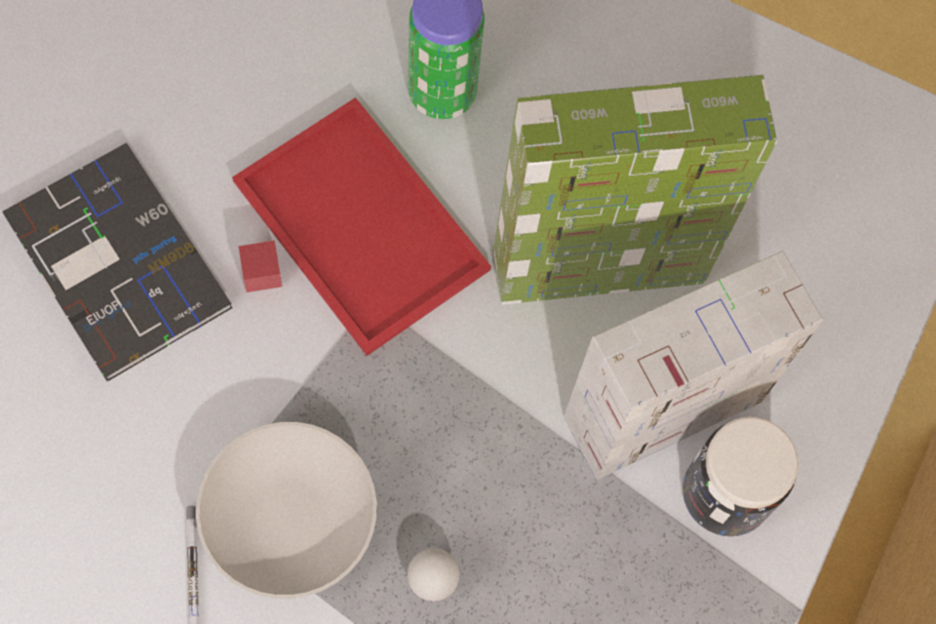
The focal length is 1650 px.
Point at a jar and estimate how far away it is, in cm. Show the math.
Location: (445, 56)
Edge pixels: (409, 58), (480, 59)
Span in the image = √((480 - 409)² + (59 - 58)²) = 71 px
Real span ≈ 6.2 cm
Distance from the camera = focal length · real span / span in the image = 1650 · 6.2 / 71 = 144.1 cm
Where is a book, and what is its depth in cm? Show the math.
Location: (117, 261)
Edge pixels: (55, 297), (177, 222)
Span in the image = √((177 - 55)² + (297 - 222)²) = 143 px
Real span ≈ 12.4 cm
Distance from the camera = focal length · real span / span in the image = 1650 · 12.4 / 143 = 143.1 cm
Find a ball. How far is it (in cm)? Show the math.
Location: (433, 574)
Edge pixels: (433, 548), (433, 600)
Span in the image = 600 - 548 = 52 px
Real span ≈ 4.2 cm
Distance from the camera = focal length · real span / span in the image = 1650 · 4.2 / 52 = 133.3 cm
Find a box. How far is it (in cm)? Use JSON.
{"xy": [688, 364], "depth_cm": 121.9}
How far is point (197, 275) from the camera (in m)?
1.447
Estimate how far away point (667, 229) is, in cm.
134.0
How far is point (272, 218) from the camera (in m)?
1.468
